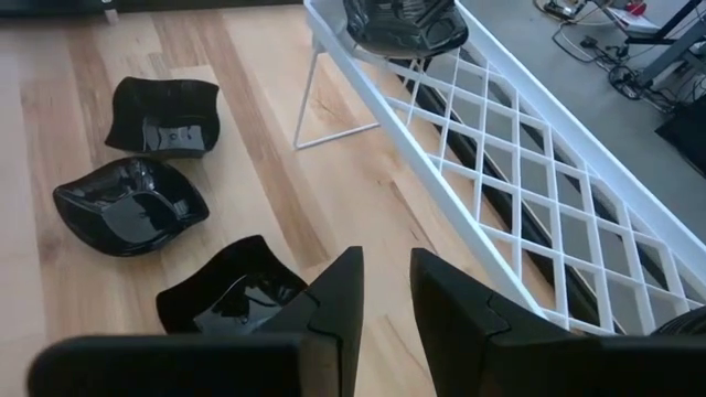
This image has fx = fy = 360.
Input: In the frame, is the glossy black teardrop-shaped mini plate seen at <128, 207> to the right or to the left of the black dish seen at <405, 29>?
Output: left
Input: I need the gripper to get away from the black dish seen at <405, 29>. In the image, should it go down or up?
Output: down
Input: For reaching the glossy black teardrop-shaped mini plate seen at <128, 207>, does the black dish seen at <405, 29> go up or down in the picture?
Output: down
